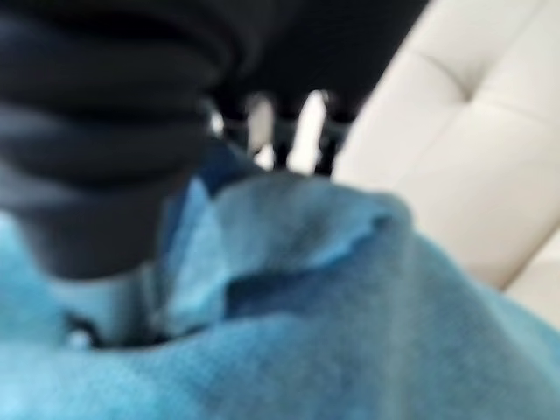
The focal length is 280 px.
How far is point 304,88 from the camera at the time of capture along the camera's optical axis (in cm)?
8.4

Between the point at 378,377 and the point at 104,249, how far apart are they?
7.2 cm

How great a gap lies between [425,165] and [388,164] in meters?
0.042

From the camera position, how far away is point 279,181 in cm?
9.4

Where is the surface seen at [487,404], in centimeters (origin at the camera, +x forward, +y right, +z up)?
(7.5, 6.1, -5.0)

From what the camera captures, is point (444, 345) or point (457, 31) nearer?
point (444, 345)

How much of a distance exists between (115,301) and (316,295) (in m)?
0.051

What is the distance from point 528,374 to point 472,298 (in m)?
0.025

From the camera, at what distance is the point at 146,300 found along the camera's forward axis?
0.229 feet

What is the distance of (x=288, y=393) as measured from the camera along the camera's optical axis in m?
0.062

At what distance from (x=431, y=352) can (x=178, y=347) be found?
70 millimetres

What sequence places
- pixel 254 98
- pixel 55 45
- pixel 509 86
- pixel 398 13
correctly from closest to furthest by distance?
pixel 55 45 → pixel 398 13 → pixel 254 98 → pixel 509 86

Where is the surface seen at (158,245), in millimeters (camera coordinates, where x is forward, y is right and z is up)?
(67, -26, -5)

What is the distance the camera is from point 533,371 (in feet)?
0.267

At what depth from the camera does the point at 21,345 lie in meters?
0.066

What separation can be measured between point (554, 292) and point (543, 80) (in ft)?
0.777

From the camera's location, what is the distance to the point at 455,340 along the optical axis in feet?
0.267

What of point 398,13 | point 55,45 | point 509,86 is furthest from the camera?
point 509,86

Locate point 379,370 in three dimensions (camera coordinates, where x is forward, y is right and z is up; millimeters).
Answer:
(71, 29, -38)

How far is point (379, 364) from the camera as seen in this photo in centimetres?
7.2

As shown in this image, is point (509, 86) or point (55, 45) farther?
point (509, 86)

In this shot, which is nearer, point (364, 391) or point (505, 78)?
point (364, 391)

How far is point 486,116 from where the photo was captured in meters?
0.328
